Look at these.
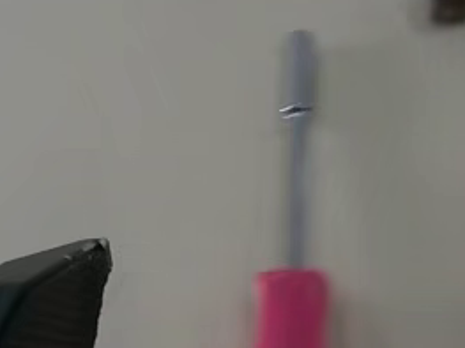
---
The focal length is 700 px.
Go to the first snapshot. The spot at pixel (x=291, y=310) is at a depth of 6.1 inches.
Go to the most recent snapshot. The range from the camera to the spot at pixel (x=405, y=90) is 7.9 inches.
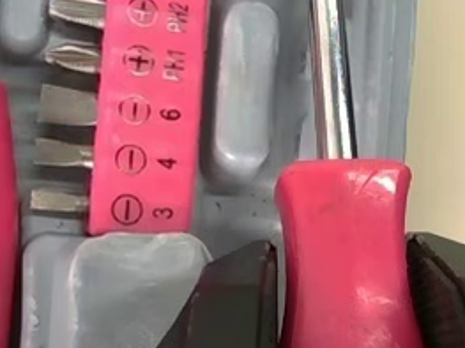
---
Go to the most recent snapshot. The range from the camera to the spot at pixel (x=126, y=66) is 4.2 inches.
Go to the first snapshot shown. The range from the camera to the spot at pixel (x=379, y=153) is 7.4 inches.
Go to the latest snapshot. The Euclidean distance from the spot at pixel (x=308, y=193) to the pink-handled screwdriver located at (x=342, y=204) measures 0.2 inches.
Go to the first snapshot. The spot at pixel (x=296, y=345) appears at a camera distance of 5.9 inches.
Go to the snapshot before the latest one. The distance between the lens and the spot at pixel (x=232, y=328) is 6.5 inches.
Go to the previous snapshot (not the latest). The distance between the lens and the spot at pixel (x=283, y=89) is 8.3 inches.
